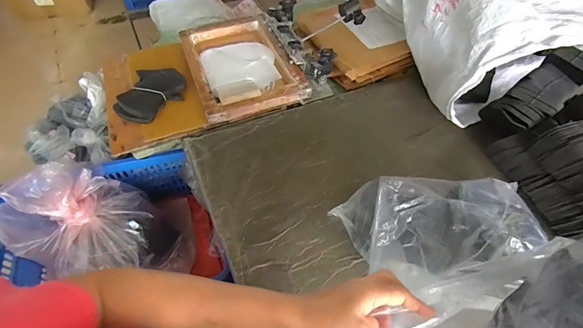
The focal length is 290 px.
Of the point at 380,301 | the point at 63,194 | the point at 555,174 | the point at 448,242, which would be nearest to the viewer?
the point at 380,301

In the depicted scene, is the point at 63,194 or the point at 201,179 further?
the point at 63,194

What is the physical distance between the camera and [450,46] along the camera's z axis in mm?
692

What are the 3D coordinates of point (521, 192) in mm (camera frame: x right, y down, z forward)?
(527, 65, 691)

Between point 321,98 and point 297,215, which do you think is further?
point 321,98

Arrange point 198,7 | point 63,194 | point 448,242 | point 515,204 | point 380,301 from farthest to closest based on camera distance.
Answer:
point 198,7, point 63,194, point 515,204, point 448,242, point 380,301

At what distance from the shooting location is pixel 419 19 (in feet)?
2.44

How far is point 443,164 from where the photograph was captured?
0.72m

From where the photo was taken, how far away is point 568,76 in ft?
2.21

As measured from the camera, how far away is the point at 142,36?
2.10 m

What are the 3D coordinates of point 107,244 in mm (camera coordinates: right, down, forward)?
(-472, 206, 749)

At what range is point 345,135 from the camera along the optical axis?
2.415ft

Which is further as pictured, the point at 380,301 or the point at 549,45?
the point at 549,45

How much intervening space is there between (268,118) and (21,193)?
620 millimetres

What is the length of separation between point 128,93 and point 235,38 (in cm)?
37.0

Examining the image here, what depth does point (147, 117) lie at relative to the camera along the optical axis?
710 millimetres

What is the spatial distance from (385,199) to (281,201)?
0.22 metres

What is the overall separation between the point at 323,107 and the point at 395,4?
36.8 cm

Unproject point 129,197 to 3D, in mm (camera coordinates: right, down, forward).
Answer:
(-465, 96, 834)

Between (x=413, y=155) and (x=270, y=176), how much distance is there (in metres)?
0.36

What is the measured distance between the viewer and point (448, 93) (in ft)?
2.33

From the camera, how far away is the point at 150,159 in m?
0.89

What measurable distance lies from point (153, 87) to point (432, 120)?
2.406ft
